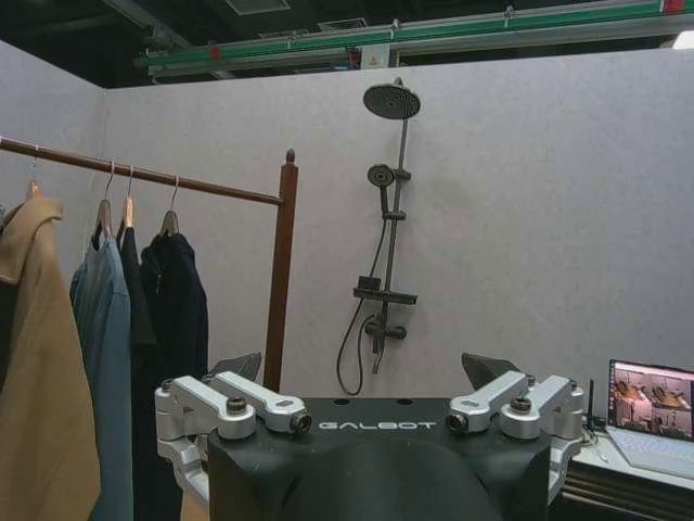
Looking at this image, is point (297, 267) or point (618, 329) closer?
point (618, 329)

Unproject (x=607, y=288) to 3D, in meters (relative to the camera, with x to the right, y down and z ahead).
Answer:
(1.032, 0.100, 1.633)

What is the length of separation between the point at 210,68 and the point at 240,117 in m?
2.433

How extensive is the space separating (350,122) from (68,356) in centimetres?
169.2

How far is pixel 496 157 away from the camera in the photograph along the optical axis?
5.911 feet

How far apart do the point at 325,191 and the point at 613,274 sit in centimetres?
128.2

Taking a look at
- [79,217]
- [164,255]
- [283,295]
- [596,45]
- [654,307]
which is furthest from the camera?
[596,45]

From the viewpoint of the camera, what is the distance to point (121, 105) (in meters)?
2.622

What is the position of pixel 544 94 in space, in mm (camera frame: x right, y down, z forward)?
(836, -689, 1733)

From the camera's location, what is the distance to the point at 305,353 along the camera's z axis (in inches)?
83.07

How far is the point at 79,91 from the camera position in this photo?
252.4cm

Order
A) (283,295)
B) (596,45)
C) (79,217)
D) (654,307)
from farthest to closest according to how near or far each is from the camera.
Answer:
(596,45) > (79,217) > (654,307) > (283,295)

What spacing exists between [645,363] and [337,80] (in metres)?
1.792

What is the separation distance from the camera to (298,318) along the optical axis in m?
2.129

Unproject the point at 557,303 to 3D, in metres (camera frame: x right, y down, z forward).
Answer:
(0.869, 0.164, 1.697)

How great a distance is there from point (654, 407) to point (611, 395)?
0.423 ft

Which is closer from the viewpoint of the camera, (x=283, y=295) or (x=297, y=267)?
(x=283, y=295)

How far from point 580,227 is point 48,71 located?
9.253 feet

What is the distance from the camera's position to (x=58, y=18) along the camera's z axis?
4.686 meters

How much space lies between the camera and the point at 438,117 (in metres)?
1.897

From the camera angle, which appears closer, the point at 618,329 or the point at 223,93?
the point at 618,329

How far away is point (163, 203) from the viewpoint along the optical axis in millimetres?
2434

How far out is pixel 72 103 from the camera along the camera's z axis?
248.5 cm
